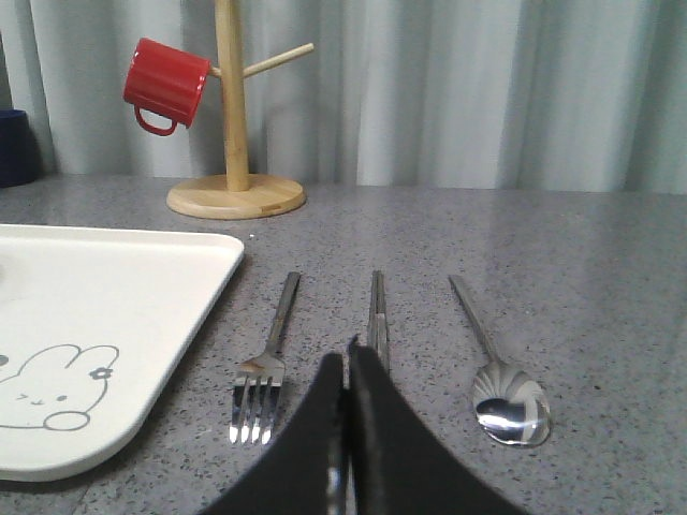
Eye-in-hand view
If one person said the steel fork at (261, 374) is left of the spoon at (509, 401) and another said the spoon at (509, 401) is left of the steel fork at (261, 374), which claim would be wrong, the second claim or the first claim? the second claim
Is 'go left' good advice for getting the gripper to the spoon at (509, 401), judging by the camera view? no
Which edge of the image, right or left, is the steel fork at (261, 374) closer to than the gripper is? left
